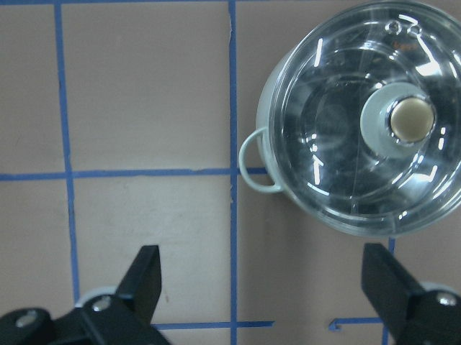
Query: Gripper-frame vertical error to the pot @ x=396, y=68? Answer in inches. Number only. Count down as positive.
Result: -4.2
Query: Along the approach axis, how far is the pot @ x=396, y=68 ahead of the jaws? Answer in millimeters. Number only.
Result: 264
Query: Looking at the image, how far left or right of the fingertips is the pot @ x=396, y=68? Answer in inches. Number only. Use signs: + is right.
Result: 6.6
